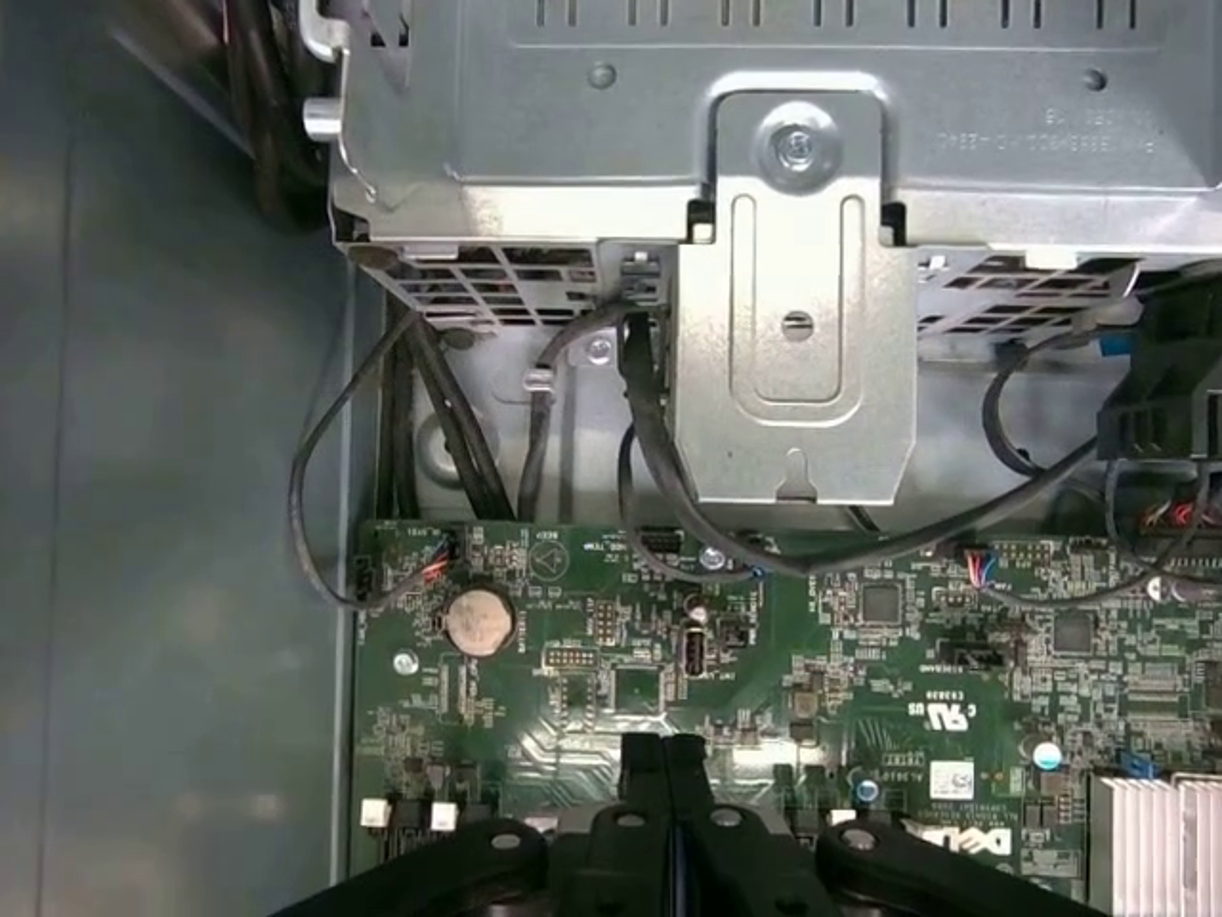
**Question:** Turn the image a quarter turn counterclockwise. Which of the coin battery near x=478, y=616 or the metal drive cage would then be further left?
**Answer:** The metal drive cage.

**Question:** If the robot exchanged the positions of the metal drive cage and the coin battery near x=478, y=616, would the coin battery near x=478, y=616 appear on the left or right of the metal drive cage?
**Answer:** Right.

**Question:** If you moved straight from the lens to each object at the same pace, which trip, to the coin battery near x=478, y=616 or the metal drive cage, would be quicker?
**Answer:** The metal drive cage.

**Question:** If this photo is mirrored horizontally, which side of the coin battery near x=478, y=616 will the metal drive cage be on, left or right?
**Answer:** Left.

**Question:** If paint floods the photo upward from the bottom, does the coin battery near x=478, y=616 stay clear of it longer than the metal drive cage?
**Answer:** No.

**Question:** If the camera's view of one object were obstructed by the other after lining them up, which would be doing the obstructing, the coin battery near x=478, y=616 or the metal drive cage?
**Answer:** The metal drive cage.

